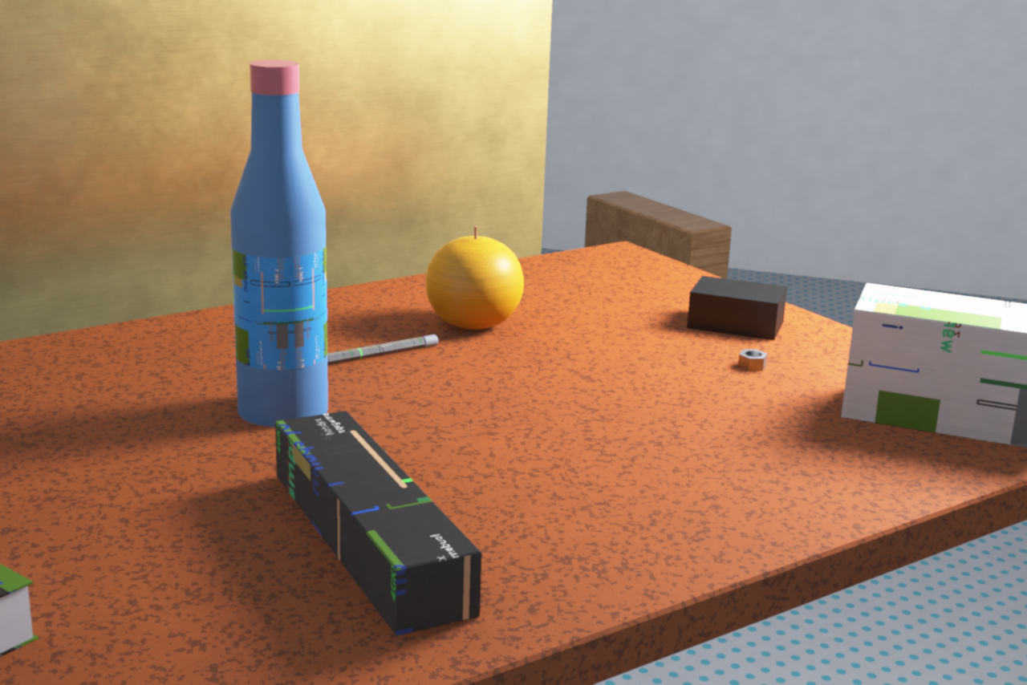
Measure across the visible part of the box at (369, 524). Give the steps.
Real size ≈ 5.6 cm
Endpoints: (334, 551), (419, 487)
Apparent size = √((419 − 334)² + (551 − 487)²) = 106 px
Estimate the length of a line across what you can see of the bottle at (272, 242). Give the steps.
Real size ≈ 5.8 cm
Endpoints: (232, 243), (325, 242)
Apparent size = √((325 − 232)² + (243 − 242)²) = 93 px
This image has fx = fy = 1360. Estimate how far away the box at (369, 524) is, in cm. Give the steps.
Distance from the camera = focal length × real size / apparent size = 1360 × 5.6 / 106 = 71.8 cm
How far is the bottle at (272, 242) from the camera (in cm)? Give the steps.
Distance from the camera = focal length × real size / apparent size = 1360 × 5.8 / 93 = 84.8 cm
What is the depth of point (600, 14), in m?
3.709
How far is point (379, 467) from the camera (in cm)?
75.0
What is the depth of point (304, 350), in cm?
87.8
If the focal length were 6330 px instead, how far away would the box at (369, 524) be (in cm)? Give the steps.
Distance from the camera = focal length × real size / apparent size = 6330 × 5.6 / 106 = 334.4 cm
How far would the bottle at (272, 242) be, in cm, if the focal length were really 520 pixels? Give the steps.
Distance from the camera = focal length × real size / apparent size = 520 × 5.8 / 93 = 32.4 cm
